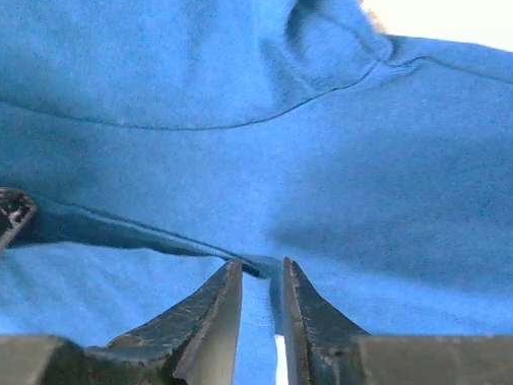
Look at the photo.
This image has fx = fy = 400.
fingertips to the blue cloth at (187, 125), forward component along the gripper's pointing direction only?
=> In the pointing direction, the distance still to close between the jaws and the blue cloth at (187, 125) is 4.8 cm.
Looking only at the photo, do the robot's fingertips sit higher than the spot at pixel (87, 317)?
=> Yes.
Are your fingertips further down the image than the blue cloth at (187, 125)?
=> Yes.
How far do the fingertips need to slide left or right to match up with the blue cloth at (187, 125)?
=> Centering the tool tip on the blue cloth at (187, 125) calls for a sideways translation of 3.0 cm to the left.
